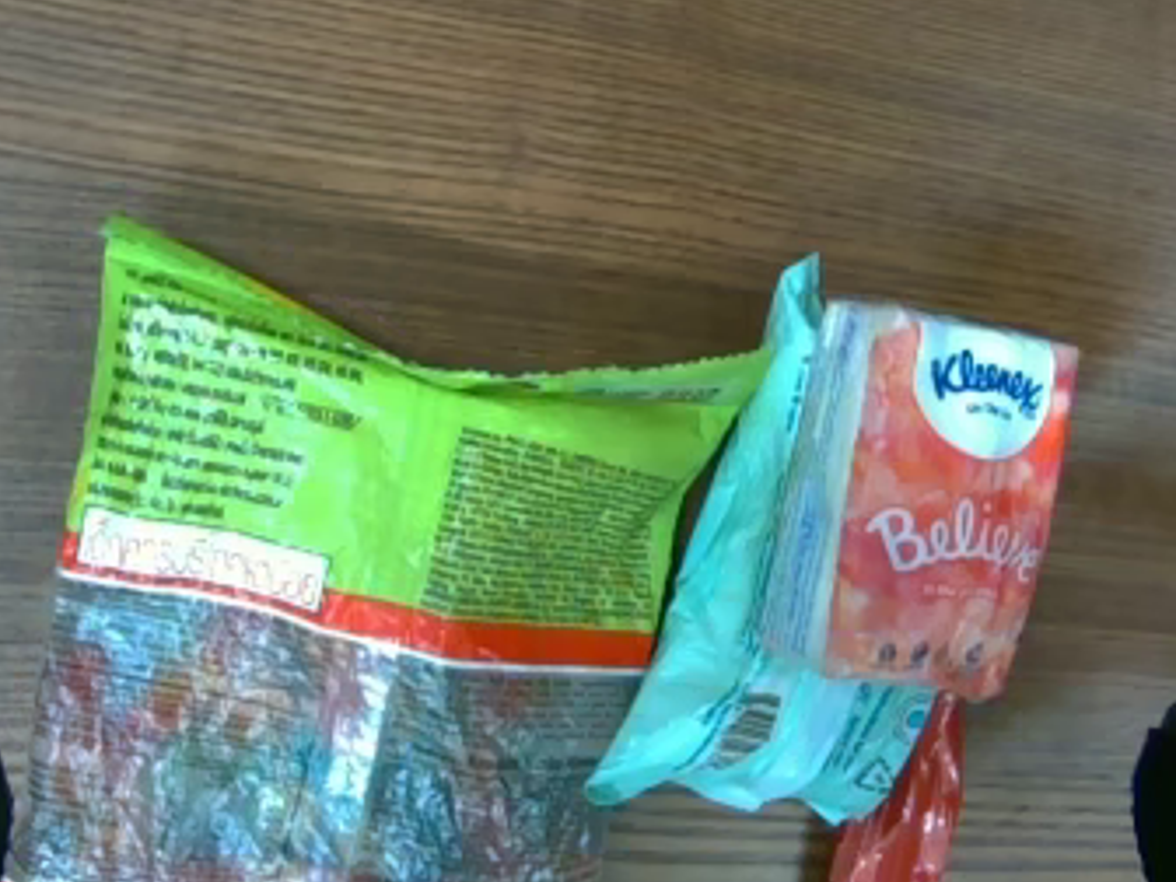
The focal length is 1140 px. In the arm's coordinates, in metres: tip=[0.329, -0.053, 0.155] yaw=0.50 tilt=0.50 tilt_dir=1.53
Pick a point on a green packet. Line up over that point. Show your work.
Green packet: pixel (369, 526)
Where the gripper would land: (388, 508)
Offset right in the image ≈ -0.004 m
Offset up in the image ≈ -0.003 m
Image right, in the arm's axes = (cos(yaw), sin(yaw)) = (cos(0.50), sin(0.50)) = (0.878, 0.479)
Image up, in the arm's axes = (-sin(yaw), cos(yaw)) = (-0.479, 0.878)
Move = offset right × image right + offset up × image up = -0.004 × (0.878, 0.479) + (-0.003) × (-0.479, 0.878) = (-0.002, -0.005) m
New position = tip + move = (0.329, -0.053) + (-0.002, -0.005) = (0.327, -0.058) m
Distance to move = √((-0.002)² + (-0.005)²) = 0.005 m
Lined up before the move (within 0.02 m)? 0.005 < 0.02, so yes
